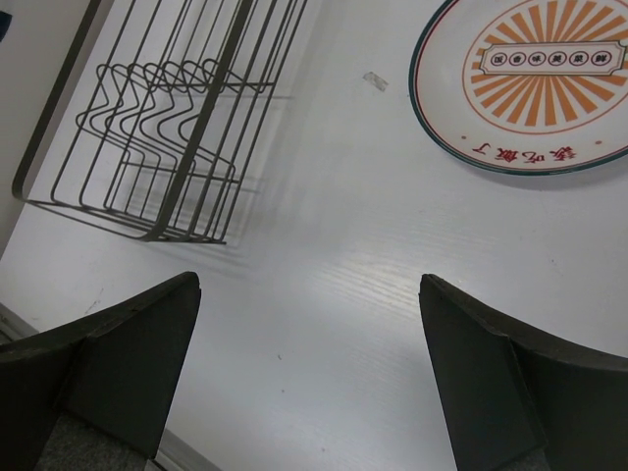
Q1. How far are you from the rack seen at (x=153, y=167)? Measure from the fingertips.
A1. The fingertips are 16.0 in from the rack seen at (x=153, y=167).

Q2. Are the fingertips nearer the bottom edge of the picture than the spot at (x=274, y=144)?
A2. Yes.

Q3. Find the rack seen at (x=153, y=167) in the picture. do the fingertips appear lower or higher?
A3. In the picture, the fingertips appear lower than the rack seen at (x=153, y=167).

